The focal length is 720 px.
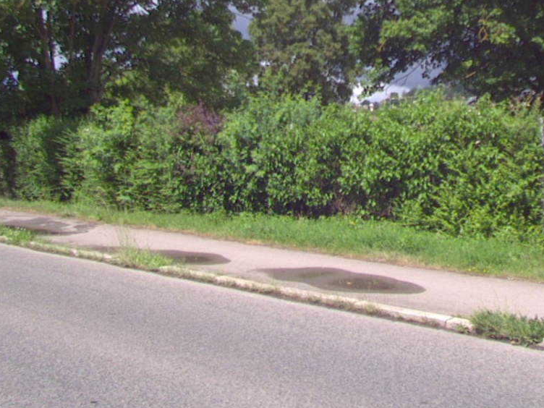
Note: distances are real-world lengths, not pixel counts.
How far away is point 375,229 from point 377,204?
672 millimetres

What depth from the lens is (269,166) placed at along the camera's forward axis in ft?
41.4

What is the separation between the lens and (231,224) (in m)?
12.2

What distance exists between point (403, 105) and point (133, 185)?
6394mm

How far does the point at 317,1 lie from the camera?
38.0m

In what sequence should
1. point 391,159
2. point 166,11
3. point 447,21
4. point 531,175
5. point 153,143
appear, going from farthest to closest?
point 166,11, point 447,21, point 153,143, point 391,159, point 531,175

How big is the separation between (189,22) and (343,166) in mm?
8418

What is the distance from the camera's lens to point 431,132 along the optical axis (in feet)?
34.2

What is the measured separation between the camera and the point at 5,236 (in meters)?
12.0

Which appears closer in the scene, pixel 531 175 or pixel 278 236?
pixel 531 175

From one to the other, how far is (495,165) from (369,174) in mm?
2035

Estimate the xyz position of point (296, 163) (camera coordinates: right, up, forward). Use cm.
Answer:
(42, 69, 1240)

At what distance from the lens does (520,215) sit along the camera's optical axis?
32.0 feet

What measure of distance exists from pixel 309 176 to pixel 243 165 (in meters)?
1.42

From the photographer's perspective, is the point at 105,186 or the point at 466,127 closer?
the point at 466,127

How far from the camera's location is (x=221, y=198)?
13.5 meters

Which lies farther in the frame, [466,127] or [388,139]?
[388,139]

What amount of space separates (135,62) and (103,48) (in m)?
1.91

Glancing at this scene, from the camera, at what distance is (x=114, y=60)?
24.6 m

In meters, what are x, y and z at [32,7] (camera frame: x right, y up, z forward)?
(-6.07, 4.86, 18.31)

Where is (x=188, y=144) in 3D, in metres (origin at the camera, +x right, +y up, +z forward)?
(-1.59, 1.11, 13.87)

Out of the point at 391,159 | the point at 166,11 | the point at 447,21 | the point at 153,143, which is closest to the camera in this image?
the point at 391,159

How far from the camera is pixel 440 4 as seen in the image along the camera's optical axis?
1994cm
